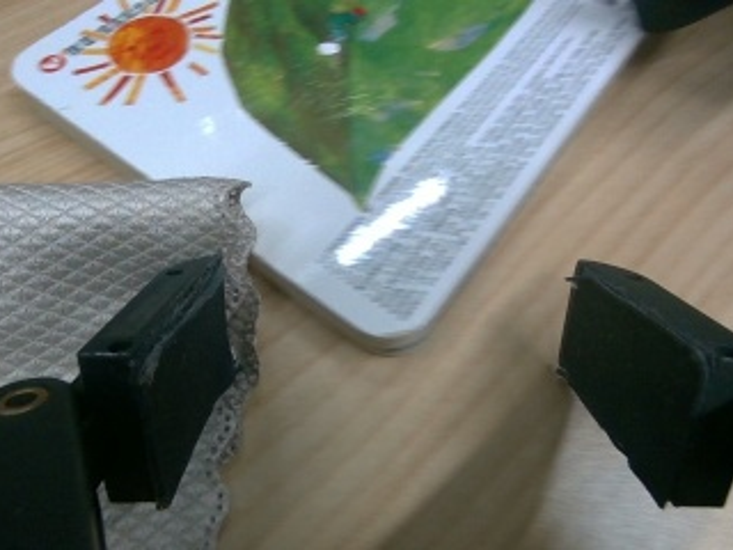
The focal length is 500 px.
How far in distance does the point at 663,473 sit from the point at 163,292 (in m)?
0.076

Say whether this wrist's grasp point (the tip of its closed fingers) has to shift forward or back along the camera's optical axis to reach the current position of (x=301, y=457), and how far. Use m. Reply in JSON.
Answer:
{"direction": "back", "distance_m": 0.019}

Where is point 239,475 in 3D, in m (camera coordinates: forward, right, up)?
(0.092, -0.024, -0.038)

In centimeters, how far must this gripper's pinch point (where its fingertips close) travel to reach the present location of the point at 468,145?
4.3

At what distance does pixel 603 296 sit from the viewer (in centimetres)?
8.2

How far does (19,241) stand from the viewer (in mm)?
95

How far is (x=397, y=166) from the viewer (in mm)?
115

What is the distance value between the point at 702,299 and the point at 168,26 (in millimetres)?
153

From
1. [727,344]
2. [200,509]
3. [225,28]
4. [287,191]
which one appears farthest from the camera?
[225,28]

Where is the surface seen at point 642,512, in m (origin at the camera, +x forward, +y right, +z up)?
(0.093, 0.051, -0.044)

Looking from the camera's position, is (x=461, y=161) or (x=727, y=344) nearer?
(x=727, y=344)

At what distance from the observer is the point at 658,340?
71mm

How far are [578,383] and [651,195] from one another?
62 millimetres

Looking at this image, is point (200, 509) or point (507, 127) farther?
point (507, 127)

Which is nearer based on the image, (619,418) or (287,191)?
(619,418)

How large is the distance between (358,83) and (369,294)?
0.060 meters

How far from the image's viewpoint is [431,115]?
123 mm

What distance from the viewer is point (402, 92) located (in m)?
0.126

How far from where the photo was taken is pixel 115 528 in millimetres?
76

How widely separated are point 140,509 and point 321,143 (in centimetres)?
8.4

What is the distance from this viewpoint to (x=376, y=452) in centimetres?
9.6

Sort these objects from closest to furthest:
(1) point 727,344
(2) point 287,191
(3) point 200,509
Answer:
(1) point 727,344 → (3) point 200,509 → (2) point 287,191

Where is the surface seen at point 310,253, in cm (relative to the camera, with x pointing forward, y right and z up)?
(10.4, -1.2, 0.5)

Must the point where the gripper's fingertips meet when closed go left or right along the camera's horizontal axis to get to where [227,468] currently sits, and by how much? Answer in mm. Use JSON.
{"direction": "left", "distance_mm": 32}

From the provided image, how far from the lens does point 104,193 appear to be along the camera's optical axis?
0.098 m

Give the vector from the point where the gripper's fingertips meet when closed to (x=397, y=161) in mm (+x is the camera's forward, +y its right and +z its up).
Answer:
(2, 1, 34)

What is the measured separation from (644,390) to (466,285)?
4.7 centimetres
